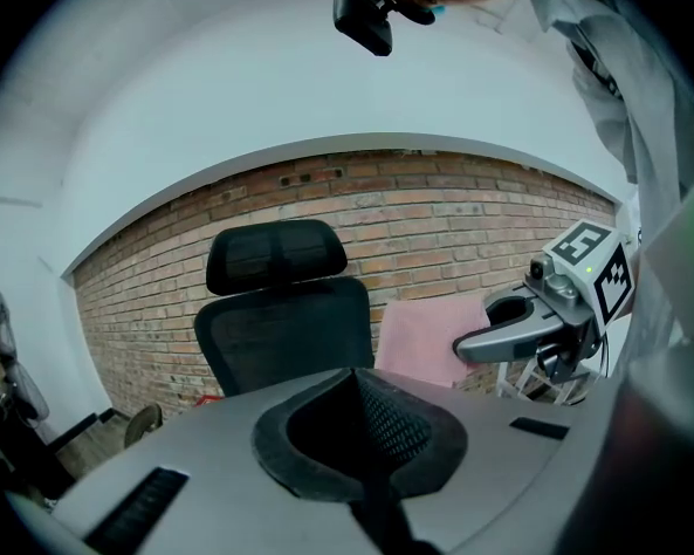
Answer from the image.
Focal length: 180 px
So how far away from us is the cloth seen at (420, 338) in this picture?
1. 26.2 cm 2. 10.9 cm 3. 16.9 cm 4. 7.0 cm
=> 3
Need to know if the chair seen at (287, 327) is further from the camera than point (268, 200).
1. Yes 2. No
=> 2
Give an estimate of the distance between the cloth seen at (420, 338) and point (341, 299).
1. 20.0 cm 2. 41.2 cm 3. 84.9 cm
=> 2
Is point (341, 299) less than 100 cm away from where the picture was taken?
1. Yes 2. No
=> 1
